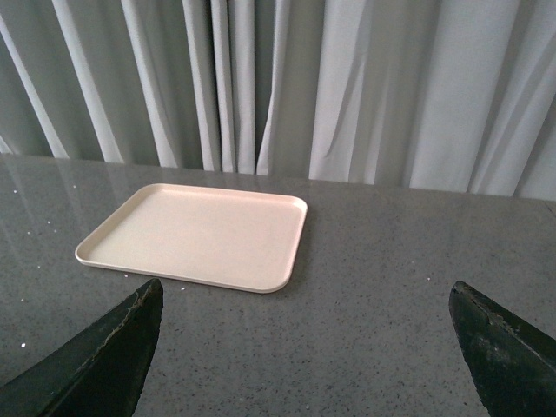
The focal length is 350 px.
[request] Tell me the distance from the viewpoint to point [2, 287]. Roughly is fine.
[reply] ~43cm
[request] Tell me the distance from the viewpoint to point [323, 372]. Roughly is fine.
[reply] ~33cm
[request] Tell me the distance from the viewpoint to point [363, 199]. Roughly is fine.
[reply] ~62cm
[request] Tell me the distance from the viewpoint to point [115, 206]. Roughly is fine.
[reply] ~60cm
[request] Tell me the distance from the viewpoint to point [101, 80]. Roughly is fine.
[reply] ~65cm
[request] Tell me the distance from the viewpoint to point [526, 391]. Roughly is fine.
[reply] ~7cm
[request] Guess how far point [301, 64] is from the lens. Roughly is fine.
[reply] ~57cm
